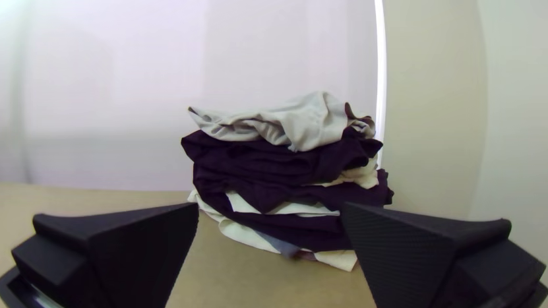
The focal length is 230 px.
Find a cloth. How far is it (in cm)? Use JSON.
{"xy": [303, 124], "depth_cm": 28.5}
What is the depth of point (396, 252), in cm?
6.1
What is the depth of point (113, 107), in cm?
54.1
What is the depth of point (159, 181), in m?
0.60
